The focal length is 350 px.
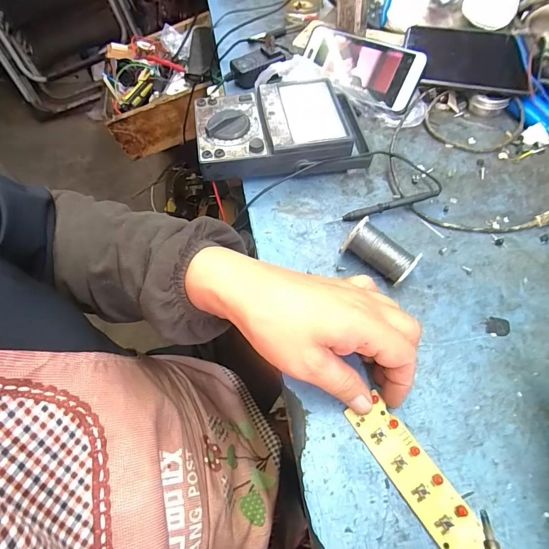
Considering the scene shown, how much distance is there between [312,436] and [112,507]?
0.136 m

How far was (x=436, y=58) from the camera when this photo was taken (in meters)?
0.444

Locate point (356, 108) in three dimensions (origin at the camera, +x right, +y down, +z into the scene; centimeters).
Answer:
(10.6, -21.6, 45.9)

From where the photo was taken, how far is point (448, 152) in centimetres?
42.3

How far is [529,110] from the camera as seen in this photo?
16.82 inches

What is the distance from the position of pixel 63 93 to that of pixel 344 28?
1.941 metres

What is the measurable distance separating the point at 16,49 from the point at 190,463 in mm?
2276

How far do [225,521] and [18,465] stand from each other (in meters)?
0.173

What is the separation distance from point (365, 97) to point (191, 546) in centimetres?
49.3

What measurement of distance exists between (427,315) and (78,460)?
0.913ft

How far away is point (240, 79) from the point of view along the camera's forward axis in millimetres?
484

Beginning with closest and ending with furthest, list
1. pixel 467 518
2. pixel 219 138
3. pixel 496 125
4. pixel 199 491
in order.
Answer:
pixel 467 518, pixel 199 491, pixel 219 138, pixel 496 125

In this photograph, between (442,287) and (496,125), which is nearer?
(442,287)

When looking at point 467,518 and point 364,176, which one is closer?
point 467,518

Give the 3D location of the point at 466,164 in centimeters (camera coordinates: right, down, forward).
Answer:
(22.2, -12.7, 40.9)

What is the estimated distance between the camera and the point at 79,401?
0.663 feet

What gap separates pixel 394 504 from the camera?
0.793ft

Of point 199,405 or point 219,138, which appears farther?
point 219,138

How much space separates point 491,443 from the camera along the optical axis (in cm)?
26.0

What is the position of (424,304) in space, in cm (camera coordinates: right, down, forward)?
(13.5, 2.7, 31.9)

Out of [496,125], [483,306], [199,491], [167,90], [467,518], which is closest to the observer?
[467,518]

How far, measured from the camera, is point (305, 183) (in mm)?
400

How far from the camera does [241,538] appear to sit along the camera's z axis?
0.947 ft
